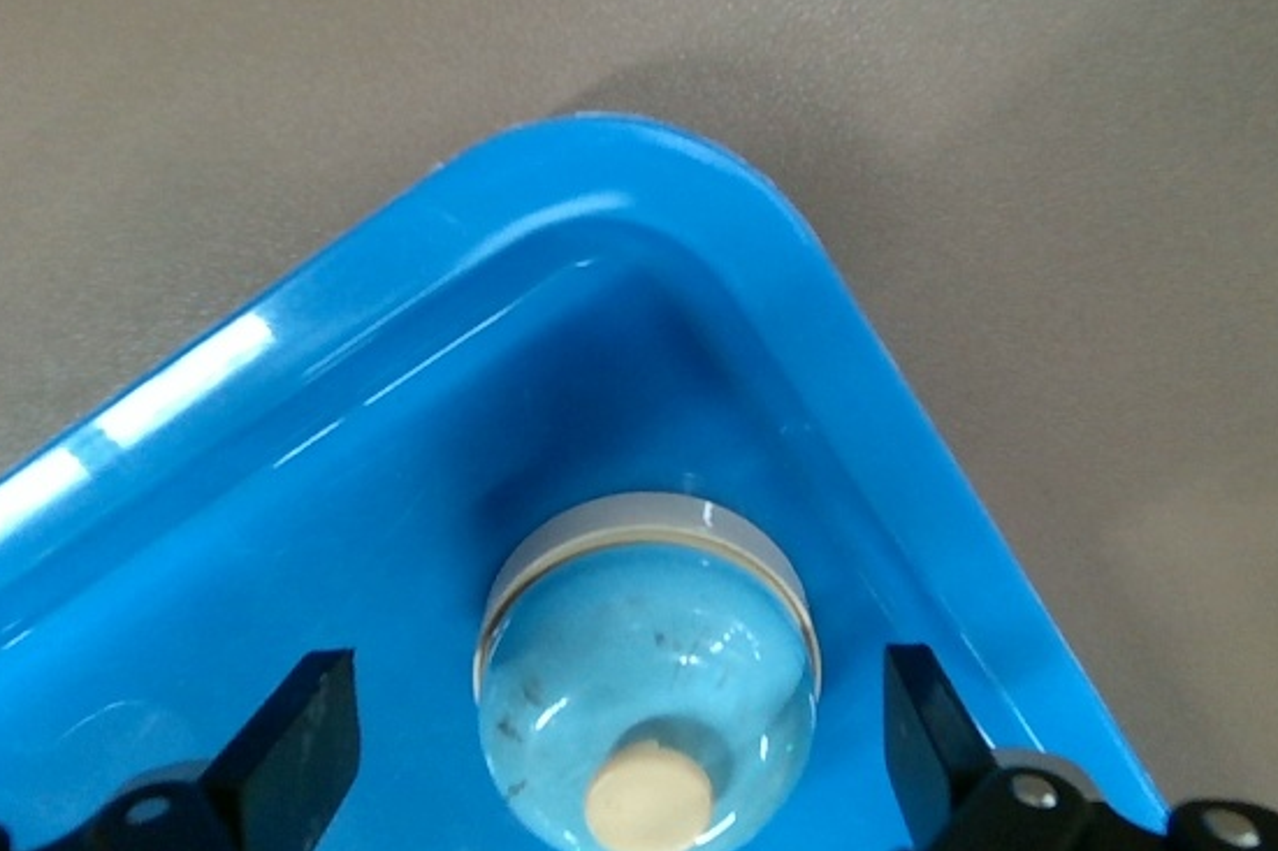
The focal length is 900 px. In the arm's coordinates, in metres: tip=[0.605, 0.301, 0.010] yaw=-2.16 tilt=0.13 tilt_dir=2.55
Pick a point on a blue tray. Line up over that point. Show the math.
Blue tray: at (696, 207)
Spot straight below the gripper: (619, 664)
Offset right in the picture ≈ 0.014 m
Offset up in the picture ≈ 0.085 m
Picture right, in the arm's axes = (cos(yaw), sin(yaw)) = (cos(-2.16), sin(-2.16)) = (-0.556, -0.831)
Picture up, in the arm's axes = (-sin(yaw), cos(yaw)) = (0.831, -0.556)
Move = offset right × picture right + offset up × picture up = 0.014 × (-0.556, -0.831) + 0.085 × (0.831, -0.556) = (0.063, -0.059) m
Goal = tip + move = (0.605, 0.301) + (0.063, -0.059) = (0.668, 0.242) m
Distance to move = √(0.063² + (-0.059)²) = 0.086 m
Lined up before moving (within 0.02 m)? 0.086 ≥ 0.02, so no
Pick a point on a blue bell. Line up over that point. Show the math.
Blue bell: at (645, 685)
Spot straight below the gripper: (619, 664)
Offset right in the picture ≈ 0.005 m
Offset up in the picture ≈ 0.012 m, ignoring height (the point only appears below the landing spot because of the viewpoint)
Picture right, in the arm's axes = (cos(yaw), sin(yaw)) = (cos(-2.16), sin(-2.16)) = (-0.556, -0.831)
Picture up, in the arm's axes = (-sin(yaw), cos(yaw)) = (0.831, -0.556)
Move = offset right × picture right + offset up × picture up = 0.005 × (-0.556, -0.831) + 0.012 × (0.831, -0.556) = (0.007, -0.011) m
Goal = tip + move = (0.605, 0.301) + (0.007, -0.011) = (0.612, 0.290) m
Distance to move = √(0.007² + (-0.011)²) = 0.013 m
Lined up before moving (within 0.02 m)? 0.013 < 0.02, so yes
